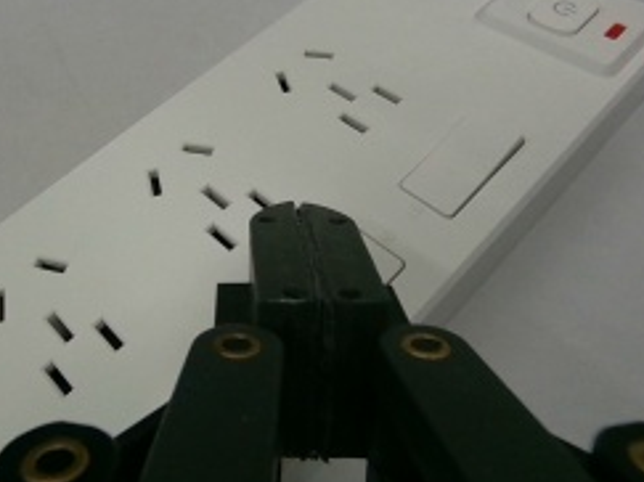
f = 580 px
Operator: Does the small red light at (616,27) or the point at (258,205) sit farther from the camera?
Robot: The small red light at (616,27).
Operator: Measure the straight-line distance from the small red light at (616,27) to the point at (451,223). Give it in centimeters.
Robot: 7.4 centimeters.
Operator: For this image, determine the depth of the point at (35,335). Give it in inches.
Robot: 4.4 inches.
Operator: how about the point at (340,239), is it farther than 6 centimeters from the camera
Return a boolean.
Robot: True
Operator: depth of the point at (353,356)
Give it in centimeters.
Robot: 7.8 centimeters.
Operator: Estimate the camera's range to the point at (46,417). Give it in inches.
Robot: 4.0 inches.
